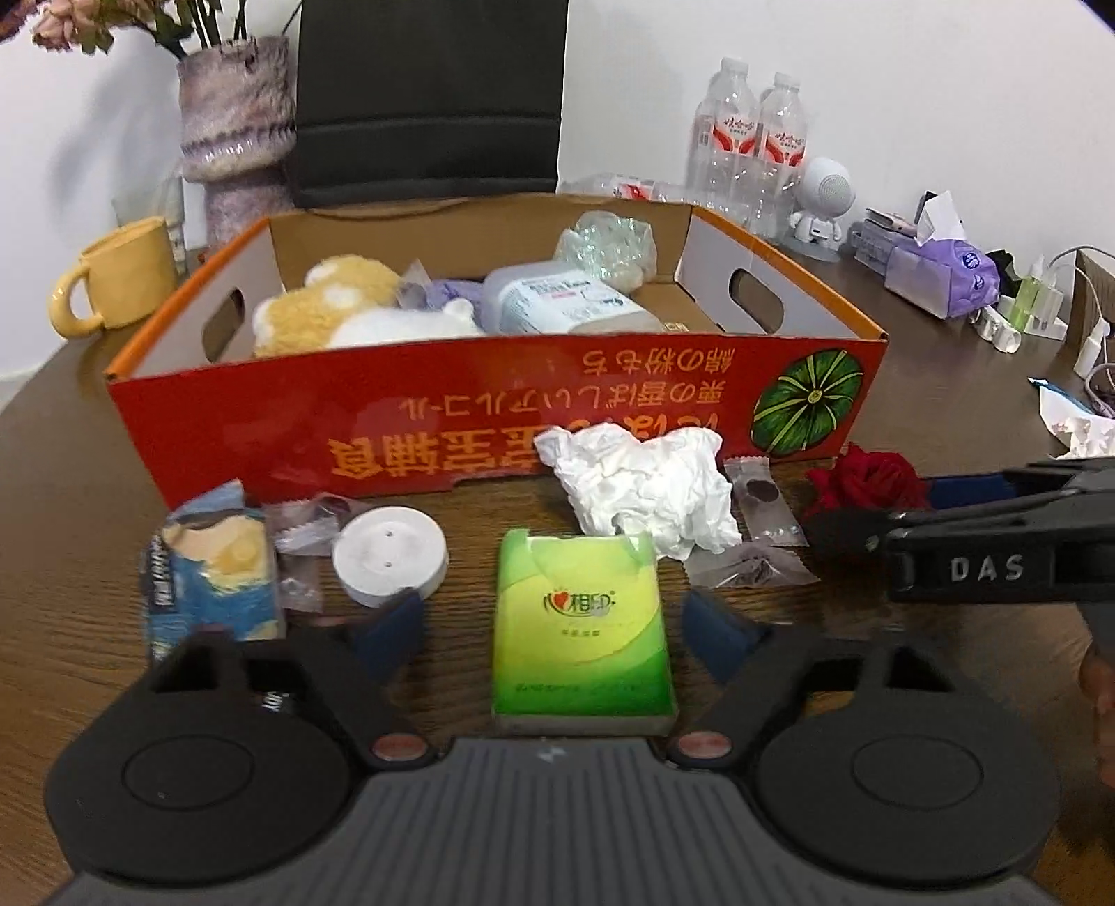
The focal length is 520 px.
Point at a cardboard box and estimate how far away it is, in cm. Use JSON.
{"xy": [412, 417], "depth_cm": 18.0}
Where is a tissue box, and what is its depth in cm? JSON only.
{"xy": [578, 662], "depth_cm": 13.6}
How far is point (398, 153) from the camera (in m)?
0.41
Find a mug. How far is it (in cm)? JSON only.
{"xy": [129, 274], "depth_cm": 31.8}
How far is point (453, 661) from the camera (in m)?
0.15
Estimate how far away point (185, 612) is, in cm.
13.5
